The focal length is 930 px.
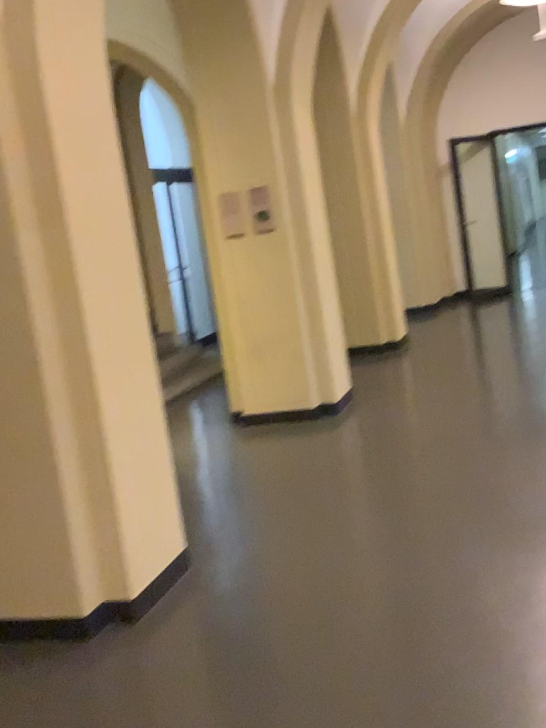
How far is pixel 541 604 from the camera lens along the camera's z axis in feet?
10.6

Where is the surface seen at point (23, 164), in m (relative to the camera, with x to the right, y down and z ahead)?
(-0.91, -0.73, 3.39)

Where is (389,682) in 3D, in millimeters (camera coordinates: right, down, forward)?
(353, 963, 2868)

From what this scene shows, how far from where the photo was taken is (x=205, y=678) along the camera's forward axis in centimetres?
308

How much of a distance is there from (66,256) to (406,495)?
2088mm

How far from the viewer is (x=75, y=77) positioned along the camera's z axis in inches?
139

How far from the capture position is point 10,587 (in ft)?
12.1

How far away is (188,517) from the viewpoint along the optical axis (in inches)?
181

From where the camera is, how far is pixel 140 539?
3.79 metres

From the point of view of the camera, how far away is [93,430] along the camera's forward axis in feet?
11.7

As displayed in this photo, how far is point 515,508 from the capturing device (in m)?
4.17

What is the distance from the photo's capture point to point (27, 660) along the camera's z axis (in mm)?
3425

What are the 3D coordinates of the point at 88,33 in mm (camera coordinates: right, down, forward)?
(-721, -1289, 3582)

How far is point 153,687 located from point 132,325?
1348 millimetres
